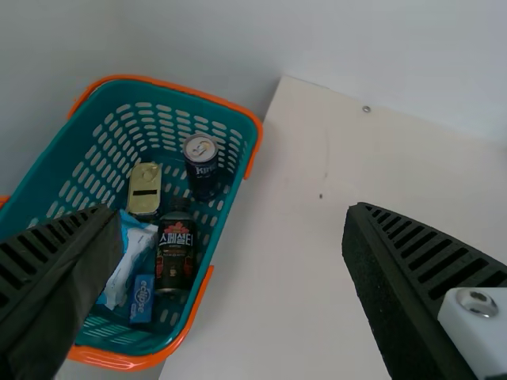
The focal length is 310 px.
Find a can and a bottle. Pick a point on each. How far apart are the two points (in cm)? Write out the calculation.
Can: at (200, 146), depth ≈ 48.7 cm
Bottle: at (177, 249), depth ≈ 49.6 cm
Gap across the image ≈ 16.9 cm
Depth gap = 49.6 - 48.7 = 0.9 cm
Total distance = √(gap across the image² + depth gap²) = √(16.9² + 0.9²) = 16.9 cm
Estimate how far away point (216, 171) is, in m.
0.518
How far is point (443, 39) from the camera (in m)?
0.443
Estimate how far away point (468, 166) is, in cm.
53.7
